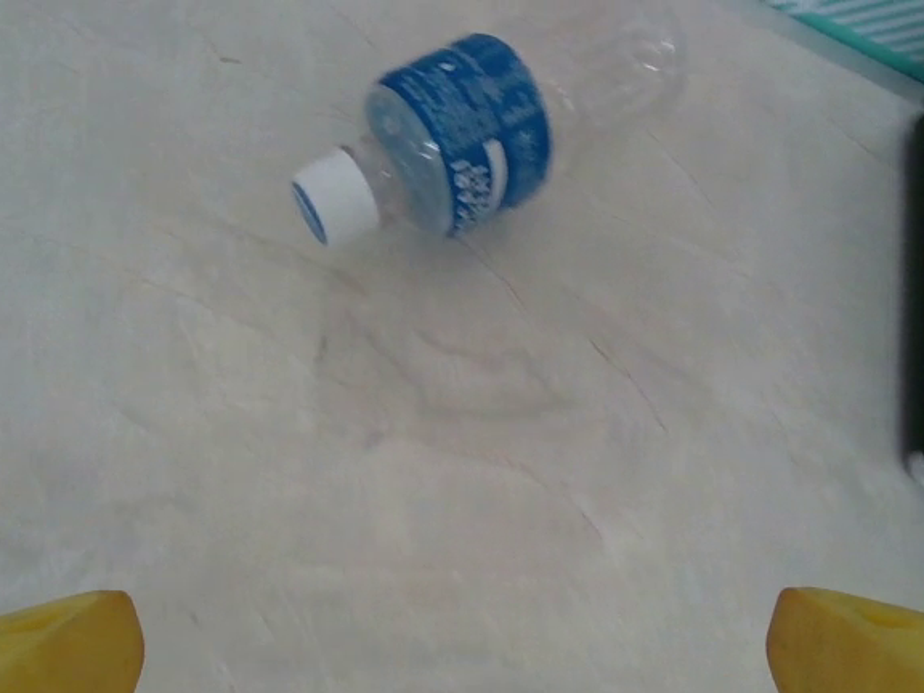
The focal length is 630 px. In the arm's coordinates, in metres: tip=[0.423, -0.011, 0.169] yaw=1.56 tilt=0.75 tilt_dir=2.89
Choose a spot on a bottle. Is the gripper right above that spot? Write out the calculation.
Bottle: at (474, 121)
Spot straight below the gripper: (363, 589)
Offset right in the image ≈ 0.026 m
Offset up in the image ≈ 0.153 m
Image right, in the arm's axes = (cos(yaw), sin(yaw)) = (cos(1.56), sin(1.56)) = (0.011, 1.000)
Image up, in the arm's axes = (-sin(yaw), cos(yaw)) = (-1.000, 0.011)
Move = offset right × image right + offset up × image up = 0.026 × (0.011, 1.000) + 0.153 × (-1.000, 0.011) = (-0.153, 0.028) m
Goal = tip + move = (0.423, -0.011) + (-0.153, 0.028) = (0.270, 0.017) m
Length of the move = √((-0.153)² + 0.028²) = 0.156 m
Lined up (within 0.02 m)? 0.156 ≥ 0.02, so no
